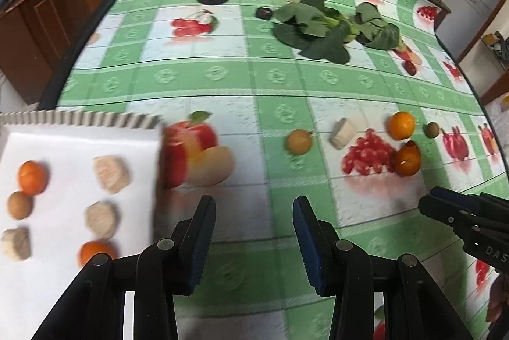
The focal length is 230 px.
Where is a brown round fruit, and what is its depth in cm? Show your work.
Pixel: (299, 142)
Edge pixels: (285, 142), (312, 142)
Span in the image = 312 - 285 = 27 px
True span ≈ 2.4 cm
Distance from the camera = focal length * true span / span in the image = 230 * 2.4 / 27 = 20.4 cm
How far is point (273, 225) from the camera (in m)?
0.178
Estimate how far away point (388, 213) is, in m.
0.193
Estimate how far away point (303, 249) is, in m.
0.092
